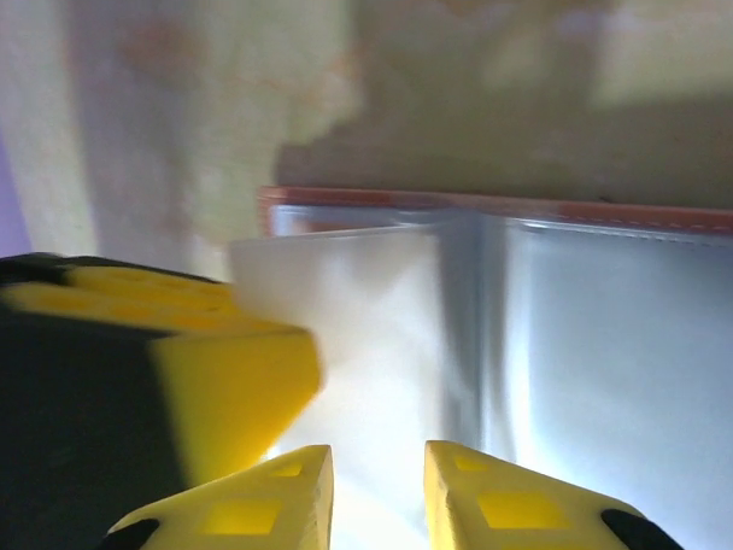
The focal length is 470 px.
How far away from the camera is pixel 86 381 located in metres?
0.078

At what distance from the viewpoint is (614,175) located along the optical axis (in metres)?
0.084

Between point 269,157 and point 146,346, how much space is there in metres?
0.091

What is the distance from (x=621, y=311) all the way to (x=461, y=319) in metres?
0.034

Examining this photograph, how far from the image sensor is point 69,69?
10.46 inches

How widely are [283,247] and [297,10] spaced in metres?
0.069

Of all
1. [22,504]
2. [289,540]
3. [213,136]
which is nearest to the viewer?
[289,540]

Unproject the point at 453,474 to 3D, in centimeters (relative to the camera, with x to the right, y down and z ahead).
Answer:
(1.4, 3.2, 7.5)

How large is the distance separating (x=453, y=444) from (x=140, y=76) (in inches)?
8.05

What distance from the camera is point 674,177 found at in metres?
0.078

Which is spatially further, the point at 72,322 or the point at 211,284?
the point at 211,284

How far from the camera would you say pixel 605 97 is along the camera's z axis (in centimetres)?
8.2

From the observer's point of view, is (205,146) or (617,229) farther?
(205,146)

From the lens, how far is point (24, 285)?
4.01 inches

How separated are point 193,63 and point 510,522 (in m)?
0.177

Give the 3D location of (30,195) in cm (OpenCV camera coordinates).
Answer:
(-30.1, -7.1, 41.9)

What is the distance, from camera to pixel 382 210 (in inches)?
4.63

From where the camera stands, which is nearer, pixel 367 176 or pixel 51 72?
pixel 367 176

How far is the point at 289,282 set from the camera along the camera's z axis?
114 mm

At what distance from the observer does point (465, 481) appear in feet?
0.236

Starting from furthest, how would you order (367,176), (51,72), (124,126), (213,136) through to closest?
(51,72), (124,126), (213,136), (367,176)

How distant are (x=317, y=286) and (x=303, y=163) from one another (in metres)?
0.048

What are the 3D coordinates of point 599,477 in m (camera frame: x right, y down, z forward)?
(0.046, 0.040, 0.091)
